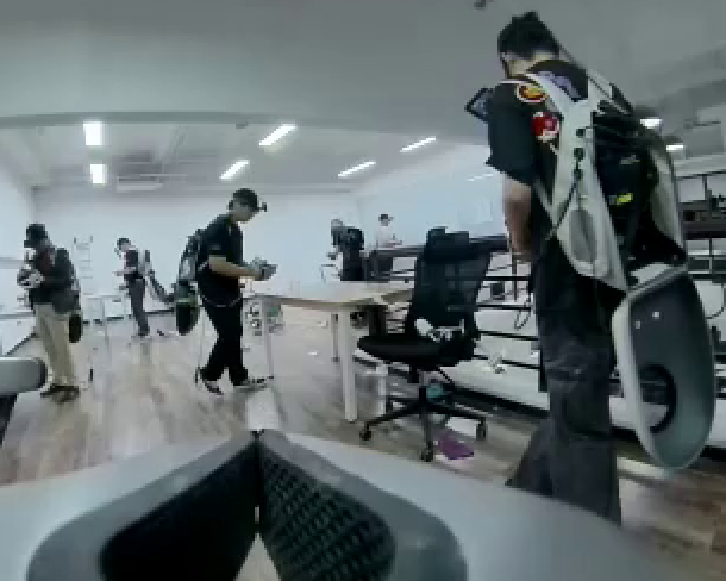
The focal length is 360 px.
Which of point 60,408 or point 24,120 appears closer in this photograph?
point 24,120

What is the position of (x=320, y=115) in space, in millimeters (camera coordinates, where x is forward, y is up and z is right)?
(2645, 1384, -292)

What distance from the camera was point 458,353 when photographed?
189.4 cm

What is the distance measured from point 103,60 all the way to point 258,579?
282.5 centimetres

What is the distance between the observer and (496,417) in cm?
213.5

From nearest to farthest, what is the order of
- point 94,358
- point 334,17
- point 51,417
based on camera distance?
point 51,417, point 334,17, point 94,358

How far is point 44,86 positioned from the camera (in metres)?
1.360

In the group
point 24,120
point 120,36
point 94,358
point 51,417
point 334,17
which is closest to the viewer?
point 24,120

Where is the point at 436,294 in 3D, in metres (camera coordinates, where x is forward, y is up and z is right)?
(2.251, -0.024, 0.449)

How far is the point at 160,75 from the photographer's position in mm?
1823

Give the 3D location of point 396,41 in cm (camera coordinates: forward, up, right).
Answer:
(299.0, 229.9, 42.4)

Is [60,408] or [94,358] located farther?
[94,358]

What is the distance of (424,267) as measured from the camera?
2394 millimetres

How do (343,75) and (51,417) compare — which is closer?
(51,417)

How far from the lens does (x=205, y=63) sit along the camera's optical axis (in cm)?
200.8

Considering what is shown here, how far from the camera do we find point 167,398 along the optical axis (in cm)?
244.5

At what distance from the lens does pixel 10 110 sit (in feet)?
4.113

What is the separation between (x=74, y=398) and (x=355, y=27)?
158.02 inches

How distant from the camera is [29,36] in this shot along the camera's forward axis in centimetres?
124.6

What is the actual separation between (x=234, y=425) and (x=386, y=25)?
3.590 meters

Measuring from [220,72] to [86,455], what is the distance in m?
2.640

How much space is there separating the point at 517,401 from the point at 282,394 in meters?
1.592

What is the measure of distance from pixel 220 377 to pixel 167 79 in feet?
7.720
